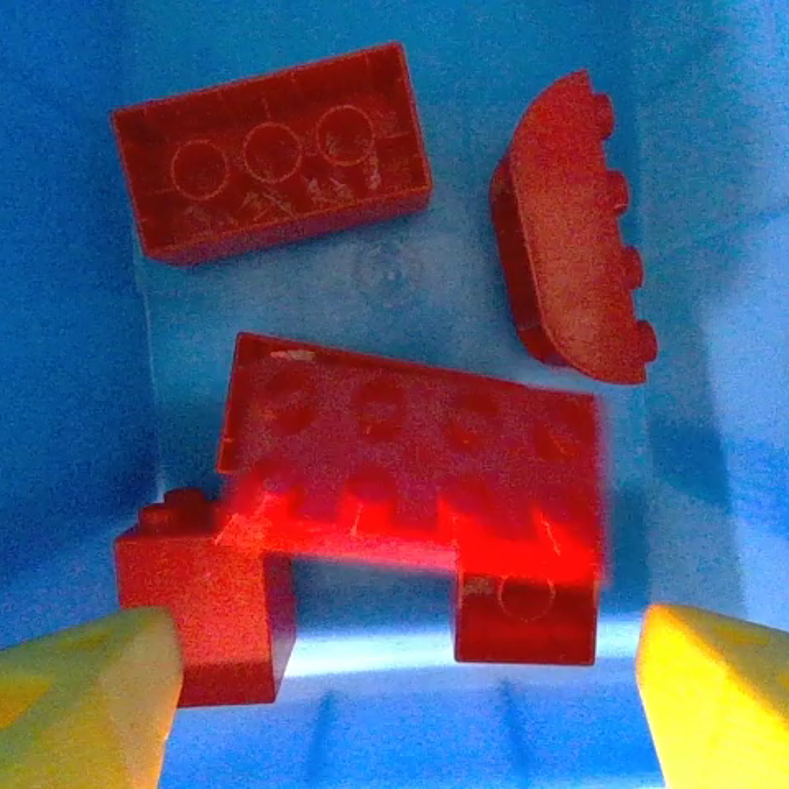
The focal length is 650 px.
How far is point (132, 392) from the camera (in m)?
0.149
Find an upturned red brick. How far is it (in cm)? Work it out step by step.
Position in the image: (270, 152)
Edges: (131, 193), (418, 124)
Apparent size = sqrt((418 - 131)^2 + (193 - 124)^2) = 295 px
True size ≈ 6.2 cm
Depth = focal length * true size / apparent size = 650 * 6.2 / 295 = 13.7 cm
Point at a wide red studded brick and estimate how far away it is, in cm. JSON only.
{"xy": [415, 467], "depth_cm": 11.7}
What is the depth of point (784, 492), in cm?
11.0
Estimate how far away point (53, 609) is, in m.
0.113
